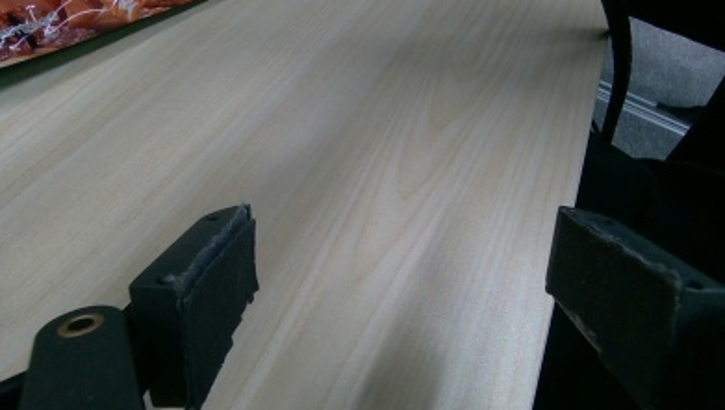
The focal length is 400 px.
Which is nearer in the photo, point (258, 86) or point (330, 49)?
point (258, 86)

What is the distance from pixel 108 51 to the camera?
0.183 m

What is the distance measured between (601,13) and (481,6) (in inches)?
3.42

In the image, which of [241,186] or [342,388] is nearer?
[342,388]

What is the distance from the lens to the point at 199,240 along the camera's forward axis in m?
0.077

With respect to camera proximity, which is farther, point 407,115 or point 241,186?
point 407,115

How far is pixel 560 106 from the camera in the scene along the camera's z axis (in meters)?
0.206

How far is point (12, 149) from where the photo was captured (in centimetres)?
15.1

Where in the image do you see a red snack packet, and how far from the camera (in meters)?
(75, 10), 0.180 meters

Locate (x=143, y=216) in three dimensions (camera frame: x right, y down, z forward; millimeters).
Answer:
(-78, 4, 145)

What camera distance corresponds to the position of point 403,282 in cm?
14.5

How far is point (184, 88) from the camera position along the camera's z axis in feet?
0.583

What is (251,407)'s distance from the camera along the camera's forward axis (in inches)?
4.68

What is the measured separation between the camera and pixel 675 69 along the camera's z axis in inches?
51.20

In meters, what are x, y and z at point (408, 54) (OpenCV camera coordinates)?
(0.024, -0.079, 0.211)

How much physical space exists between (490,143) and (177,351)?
0.522ft

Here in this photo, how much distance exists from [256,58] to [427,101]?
0.085 meters

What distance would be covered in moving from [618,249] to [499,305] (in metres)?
0.077
